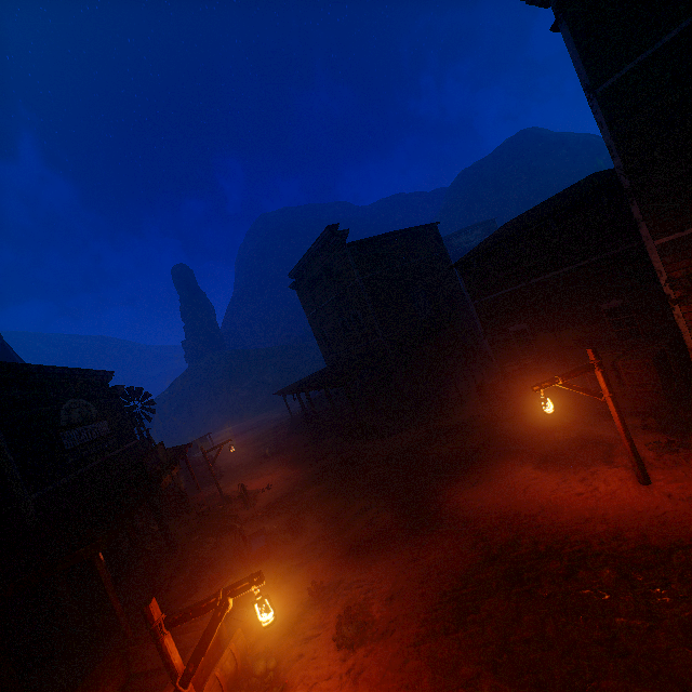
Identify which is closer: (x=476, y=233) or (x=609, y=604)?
(x=609, y=604)

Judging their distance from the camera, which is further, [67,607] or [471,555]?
[67,607]

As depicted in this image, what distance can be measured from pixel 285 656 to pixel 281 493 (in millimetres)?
9847

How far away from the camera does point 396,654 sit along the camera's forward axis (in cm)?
642

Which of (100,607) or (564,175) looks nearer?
(100,607)

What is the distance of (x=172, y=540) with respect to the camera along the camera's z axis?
12.6 metres

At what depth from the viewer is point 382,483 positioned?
534 inches

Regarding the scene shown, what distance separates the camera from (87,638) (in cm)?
887

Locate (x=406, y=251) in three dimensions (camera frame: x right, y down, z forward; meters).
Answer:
(4.12, -6.50, 23.78)

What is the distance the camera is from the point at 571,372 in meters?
7.99

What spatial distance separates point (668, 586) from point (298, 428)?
89.1 ft

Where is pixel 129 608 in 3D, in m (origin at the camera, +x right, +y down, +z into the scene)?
(-6.21, 7.51, 9.91)

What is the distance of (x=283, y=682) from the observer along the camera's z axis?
22.2 feet

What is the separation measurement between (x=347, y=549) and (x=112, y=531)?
242 inches

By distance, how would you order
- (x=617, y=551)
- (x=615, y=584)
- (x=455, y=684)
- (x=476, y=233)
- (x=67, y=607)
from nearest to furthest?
(x=455, y=684), (x=615, y=584), (x=617, y=551), (x=67, y=607), (x=476, y=233)

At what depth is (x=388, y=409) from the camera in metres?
21.1

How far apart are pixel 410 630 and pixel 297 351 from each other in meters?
63.7

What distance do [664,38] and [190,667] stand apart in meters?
14.3

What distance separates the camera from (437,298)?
79.7 ft

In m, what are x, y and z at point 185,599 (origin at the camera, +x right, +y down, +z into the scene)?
(-4.54, 7.17, 9.79)

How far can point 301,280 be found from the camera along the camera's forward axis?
1141 inches

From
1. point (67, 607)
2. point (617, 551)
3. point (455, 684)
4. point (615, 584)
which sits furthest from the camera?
point (67, 607)

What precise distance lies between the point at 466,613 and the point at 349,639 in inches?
95.3
